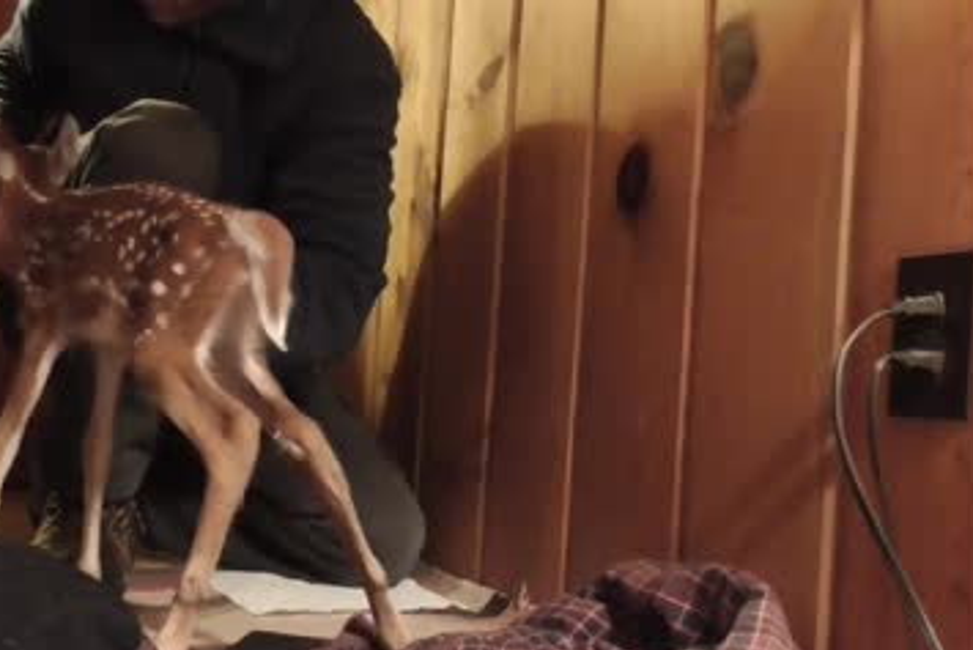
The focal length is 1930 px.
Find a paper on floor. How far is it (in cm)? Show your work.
Location: (313, 593)
Opposite edges: (215, 588), (467, 607)
Span in pixels = √((467 - 215)² + (607 - 588)²) = 253 px
Actual span ≈ 25.7 cm
Distance from the camera = focal length × actual span / span in pixels = 1930 × 25.7 / 253 = 196.1 cm
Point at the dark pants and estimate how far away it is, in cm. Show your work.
Location: (168, 453)
Opposite edges: (86, 135), (311, 580)
Span in pixels = √((311 - 86)² + (580 - 135)²) = 499 px
Actual span ≈ 47.0 cm
Distance from the camera = focal length × actual span / span in pixels = 1930 × 47.0 / 499 = 181.8 cm
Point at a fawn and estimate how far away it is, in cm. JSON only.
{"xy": [160, 335], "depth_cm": 164.7}
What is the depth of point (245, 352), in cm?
168.3
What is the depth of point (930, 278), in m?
1.643
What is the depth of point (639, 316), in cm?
198.8
